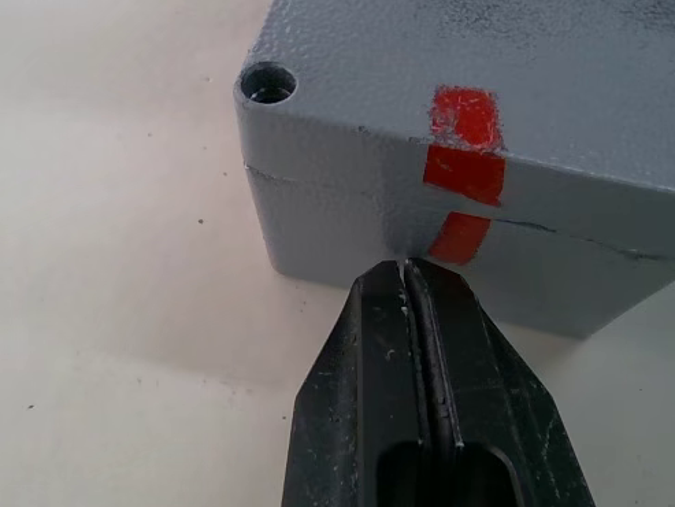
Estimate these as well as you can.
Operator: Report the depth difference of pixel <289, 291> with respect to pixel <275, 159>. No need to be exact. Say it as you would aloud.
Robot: Four centimetres
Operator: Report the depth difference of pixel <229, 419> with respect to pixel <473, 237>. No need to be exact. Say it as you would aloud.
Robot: Two centimetres
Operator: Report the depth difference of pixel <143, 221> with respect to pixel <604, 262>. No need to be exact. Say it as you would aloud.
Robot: Four centimetres
